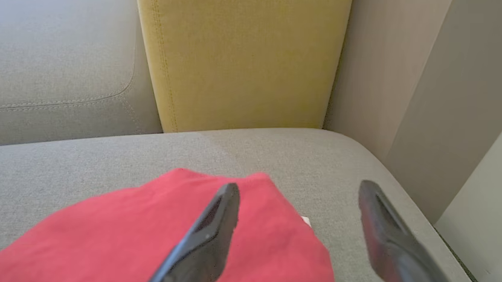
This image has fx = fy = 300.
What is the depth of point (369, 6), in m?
0.431
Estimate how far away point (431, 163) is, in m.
0.514
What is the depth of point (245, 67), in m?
0.452
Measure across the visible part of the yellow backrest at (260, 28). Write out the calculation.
True size ~ 29.6 cm
Opposite edges: (142, 28), (345, 28)
Apparent size = 345 - 142 = 203 px
